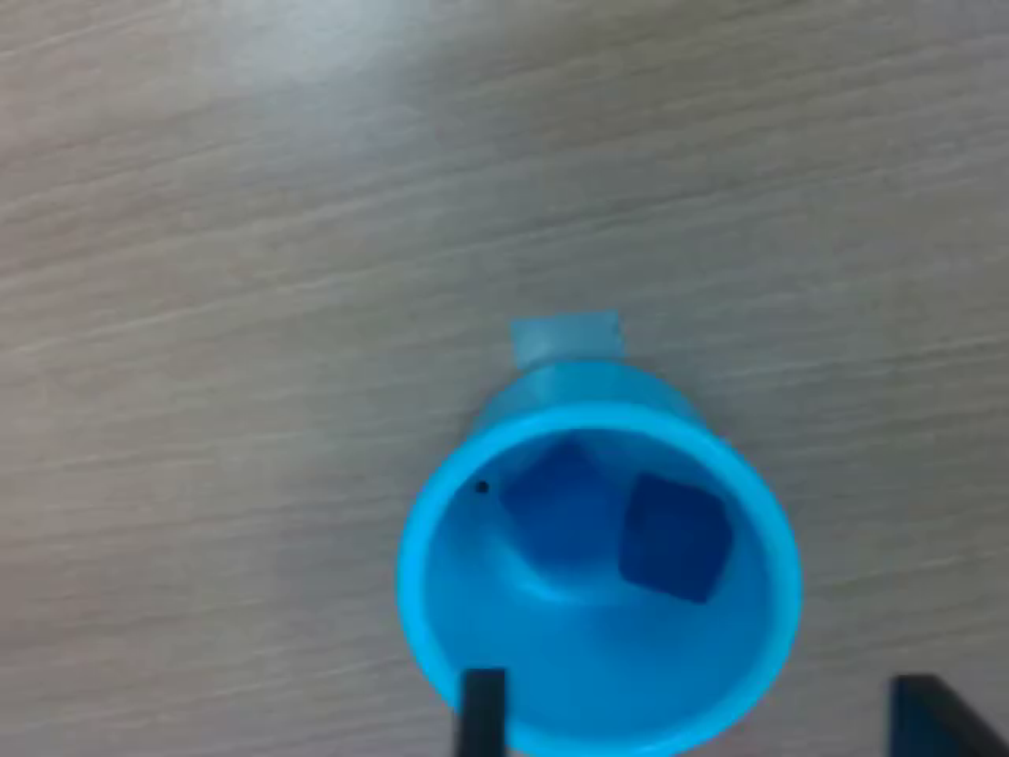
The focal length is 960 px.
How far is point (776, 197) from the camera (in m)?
0.281
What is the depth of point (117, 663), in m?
0.339
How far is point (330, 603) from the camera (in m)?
0.327
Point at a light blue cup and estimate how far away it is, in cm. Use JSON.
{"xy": [513, 582], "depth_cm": 30.9}
